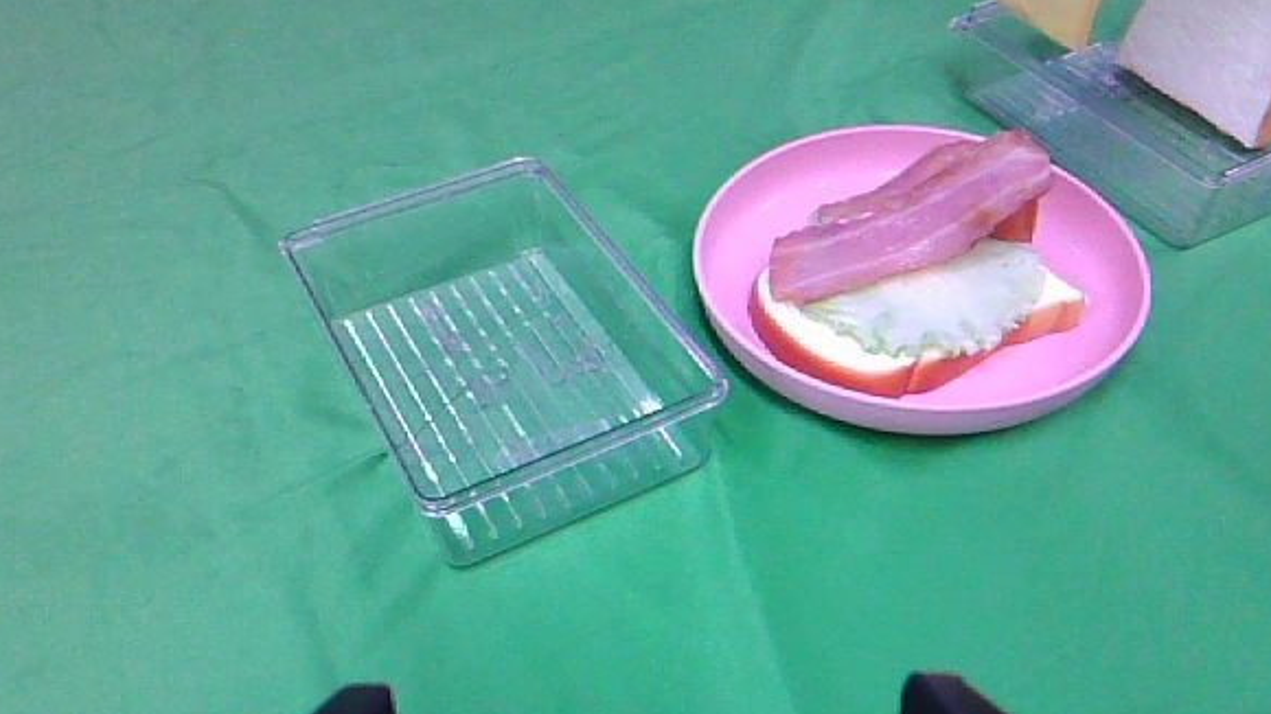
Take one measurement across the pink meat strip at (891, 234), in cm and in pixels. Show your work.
True span ≈ 14.4 cm
Edge pixels: (773, 292), (1049, 158)
Span in the image = √((1049 - 773)² + (292 - 158)²) = 307 px
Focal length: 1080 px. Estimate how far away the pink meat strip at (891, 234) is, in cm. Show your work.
Distance from the camera = focal length × true span / span in the image = 1080 × 14.4 / 307 = 50.7 cm
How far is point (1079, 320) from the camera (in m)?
0.514
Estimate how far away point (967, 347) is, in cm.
48.3
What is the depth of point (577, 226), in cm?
51.8
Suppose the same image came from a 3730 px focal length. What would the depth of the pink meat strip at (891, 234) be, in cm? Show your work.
Distance from the camera = focal length × true span / span in the image = 3730 × 14.4 / 307 = 175.0 cm
